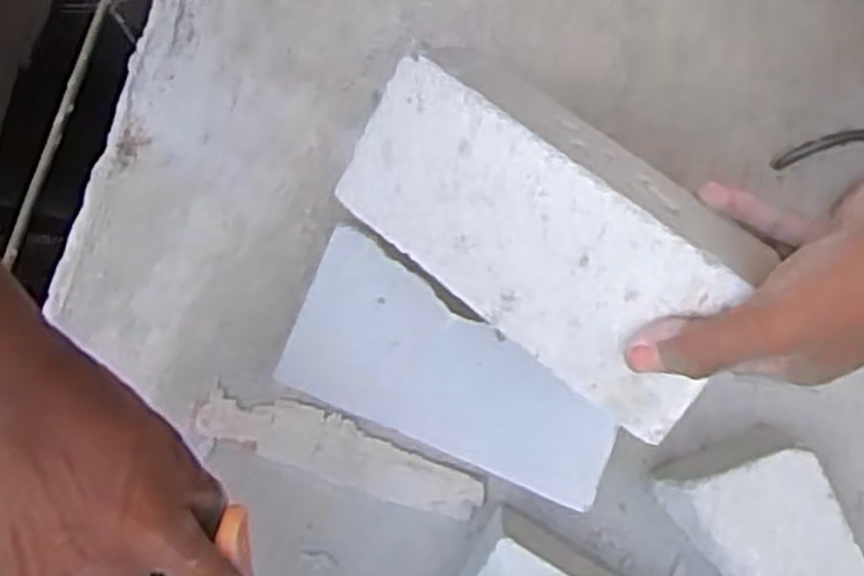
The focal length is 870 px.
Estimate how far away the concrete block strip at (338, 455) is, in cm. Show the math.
Edges: (203, 403), (485, 502)
Actual size ≈ 19.7 cm
Size in pixels = √((485 − 203)² + (502 − 403)²) = 299 px
Distance = focal length × actual size ÷ size in pixels = 870 × 19.7 ÷ 299 = 57.3 cm
